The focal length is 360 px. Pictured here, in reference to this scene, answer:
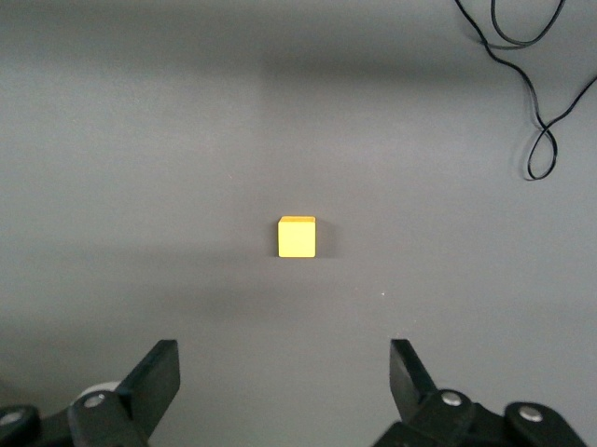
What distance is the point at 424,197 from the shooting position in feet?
1.76

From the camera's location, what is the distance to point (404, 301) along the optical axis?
56.3 centimetres

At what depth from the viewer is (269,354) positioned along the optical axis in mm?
584

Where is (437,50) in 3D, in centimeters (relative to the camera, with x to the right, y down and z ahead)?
(19.2, -24.5, 50.3)

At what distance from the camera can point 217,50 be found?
1.668 ft

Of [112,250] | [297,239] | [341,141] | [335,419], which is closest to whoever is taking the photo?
[297,239]

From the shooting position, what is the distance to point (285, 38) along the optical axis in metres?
0.50

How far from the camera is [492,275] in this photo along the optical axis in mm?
553

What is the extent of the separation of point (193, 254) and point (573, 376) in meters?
0.64

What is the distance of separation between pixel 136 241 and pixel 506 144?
22.55 inches

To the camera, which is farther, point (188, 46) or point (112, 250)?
point (112, 250)

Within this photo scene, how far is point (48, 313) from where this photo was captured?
22.90 inches

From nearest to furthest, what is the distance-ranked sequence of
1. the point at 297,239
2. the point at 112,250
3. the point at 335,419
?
the point at 297,239 < the point at 112,250 < the point at 335,419

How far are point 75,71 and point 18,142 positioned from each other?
14.0 cm

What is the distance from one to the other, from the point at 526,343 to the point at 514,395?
0.304 feet

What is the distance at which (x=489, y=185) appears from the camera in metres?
0.53

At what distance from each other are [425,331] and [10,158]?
0.69 meters

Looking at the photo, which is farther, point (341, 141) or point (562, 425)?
point (341, 141)

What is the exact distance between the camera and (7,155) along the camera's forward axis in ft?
1.77

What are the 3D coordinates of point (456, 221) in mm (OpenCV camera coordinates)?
(234, -6, 541)

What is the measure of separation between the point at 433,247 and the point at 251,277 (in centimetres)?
28.3

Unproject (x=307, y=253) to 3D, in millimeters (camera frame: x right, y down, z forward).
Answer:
(9, 40, 496)

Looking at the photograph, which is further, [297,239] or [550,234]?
[550,234]
